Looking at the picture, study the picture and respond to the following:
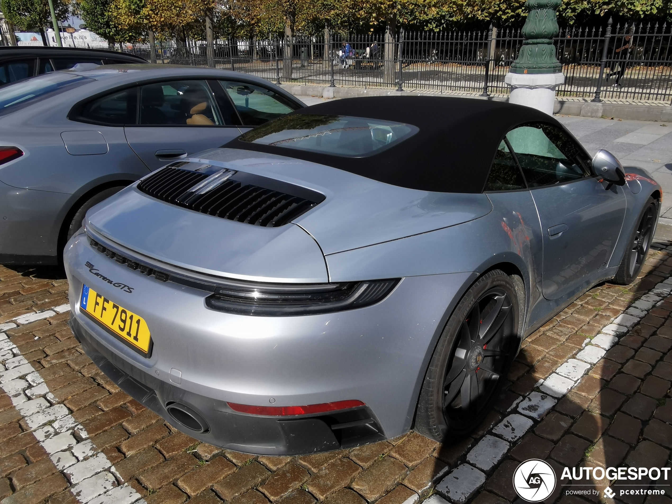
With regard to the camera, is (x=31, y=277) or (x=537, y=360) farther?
(x=31, y=277)

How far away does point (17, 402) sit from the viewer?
2783 mm

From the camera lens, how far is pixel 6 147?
3.57m

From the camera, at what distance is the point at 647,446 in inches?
98.0

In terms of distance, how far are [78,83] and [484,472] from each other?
4.11 meters

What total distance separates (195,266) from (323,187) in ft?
2.14

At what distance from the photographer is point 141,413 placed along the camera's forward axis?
2.71m

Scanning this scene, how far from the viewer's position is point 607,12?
28.6 metres

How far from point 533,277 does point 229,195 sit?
5.28 ft

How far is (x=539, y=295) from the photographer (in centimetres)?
293

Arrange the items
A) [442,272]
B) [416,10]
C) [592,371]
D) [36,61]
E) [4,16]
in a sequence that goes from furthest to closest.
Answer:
[4,16] → [416,10] → [36,61] → [592,371] → [442,272]

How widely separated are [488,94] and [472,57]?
3.80 ft

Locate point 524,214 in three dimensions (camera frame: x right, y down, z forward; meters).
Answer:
(0.95, -0.19, 2.68)

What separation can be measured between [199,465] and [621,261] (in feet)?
10.7

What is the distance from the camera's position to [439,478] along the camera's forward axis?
89.7 inches

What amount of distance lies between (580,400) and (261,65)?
66.7ft

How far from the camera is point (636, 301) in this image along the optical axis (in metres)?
4.02

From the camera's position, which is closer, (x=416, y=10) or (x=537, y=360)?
(x=537, y=360)

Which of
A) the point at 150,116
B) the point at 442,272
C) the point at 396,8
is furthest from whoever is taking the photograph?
the point at 396,8

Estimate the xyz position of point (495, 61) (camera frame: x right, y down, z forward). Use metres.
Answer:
(4.56, -5.43, 15.19)

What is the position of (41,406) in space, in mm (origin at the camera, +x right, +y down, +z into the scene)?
(-1523, 800, 2748)

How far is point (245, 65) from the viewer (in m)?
21.6

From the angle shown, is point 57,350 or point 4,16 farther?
point 4,16
